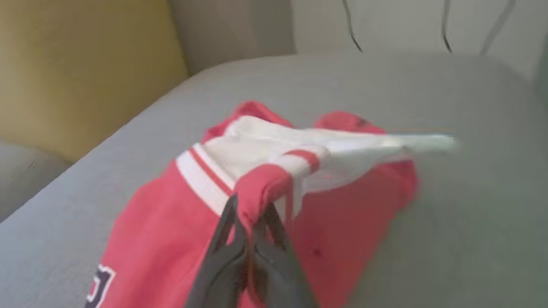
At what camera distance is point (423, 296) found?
0.566ft

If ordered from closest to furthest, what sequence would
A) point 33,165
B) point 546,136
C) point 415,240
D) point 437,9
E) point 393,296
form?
1. point 393,296
2. point 415,240
3. point 546,136
4. point 33,165
5. point 437,9

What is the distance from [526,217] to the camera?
0.222 m

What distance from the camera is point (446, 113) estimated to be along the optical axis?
33.8 centimetres

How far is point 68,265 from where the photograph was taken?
20.8 centimetres

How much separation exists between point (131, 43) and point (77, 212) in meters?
0.386

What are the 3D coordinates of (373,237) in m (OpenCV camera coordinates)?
(0.064, 0.054, 0.204)

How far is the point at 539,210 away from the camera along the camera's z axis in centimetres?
22.7

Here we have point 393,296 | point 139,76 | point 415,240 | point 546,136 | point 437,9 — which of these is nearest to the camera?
point 393,296

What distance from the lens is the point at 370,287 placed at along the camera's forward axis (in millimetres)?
178

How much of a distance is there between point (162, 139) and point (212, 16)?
1.156 ft

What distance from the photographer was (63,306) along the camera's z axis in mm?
180

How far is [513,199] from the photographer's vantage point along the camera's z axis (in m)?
0.235

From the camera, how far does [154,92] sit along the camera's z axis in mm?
612

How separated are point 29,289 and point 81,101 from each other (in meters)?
0.363

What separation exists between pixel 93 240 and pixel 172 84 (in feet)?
1.582

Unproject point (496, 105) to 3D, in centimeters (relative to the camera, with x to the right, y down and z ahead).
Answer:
(23.5, -5.1, 34.8)

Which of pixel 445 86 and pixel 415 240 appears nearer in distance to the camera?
pixel 415 240

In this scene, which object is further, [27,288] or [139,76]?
[139,76]

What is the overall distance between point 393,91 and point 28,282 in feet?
1.336

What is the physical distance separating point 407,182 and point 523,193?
8.7 cm

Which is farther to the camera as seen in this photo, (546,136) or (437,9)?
(437,9)

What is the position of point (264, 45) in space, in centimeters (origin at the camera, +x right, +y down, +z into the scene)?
(-2.2, -22.8, 68.0)
